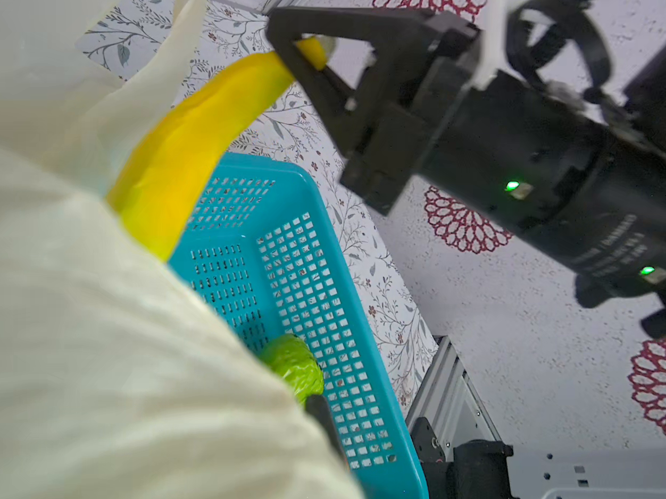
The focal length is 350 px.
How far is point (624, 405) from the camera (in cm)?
57.1
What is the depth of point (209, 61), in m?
0.527
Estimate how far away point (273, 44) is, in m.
0.174
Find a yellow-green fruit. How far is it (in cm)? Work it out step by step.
Position in the image: (289, 357)
Opposite edges: (273, 340), (321, 393)
Apparent size = √((321 - 273)² + (393 - 340)²) = 72 px
Actual size ≈ 6.7 cm
Distance = focal length × actual size / apparent size = 350 × 6.7 / 72 = 32.6 cm
